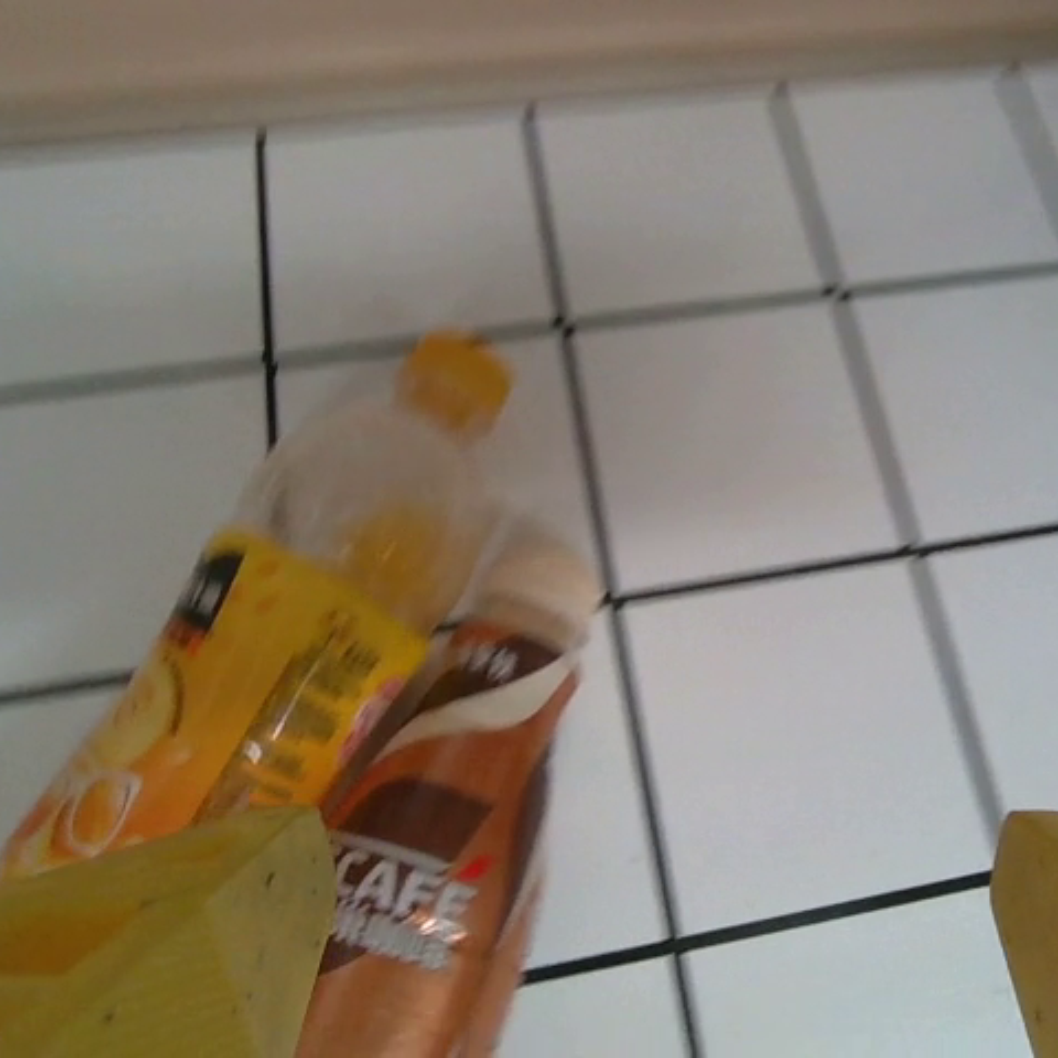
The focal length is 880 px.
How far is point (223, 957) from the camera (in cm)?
7.3
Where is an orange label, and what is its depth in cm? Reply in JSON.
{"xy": [274, 662], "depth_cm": 20.0}
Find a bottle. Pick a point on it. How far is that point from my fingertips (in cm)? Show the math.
Where the fingertips would meet: at (663, 851), depth: about 9.4 cm
Bottle: at (309, 607), depth: about 20.4 cm
Forward = object depth - fingertip depth = 20.4 - 9.4 = 11.0 cm
Right of the fingertips: about -8.1 cm
Down from the fingertips: about -1.7 cm
Distance = sqrt(forward^2 + right^2 + down^2) = sqrt(11.0^2 + (-8.1)^2 + (-1.7)^2) = 13.8 cm
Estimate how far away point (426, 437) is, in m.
0.24
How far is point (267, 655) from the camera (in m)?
0.20
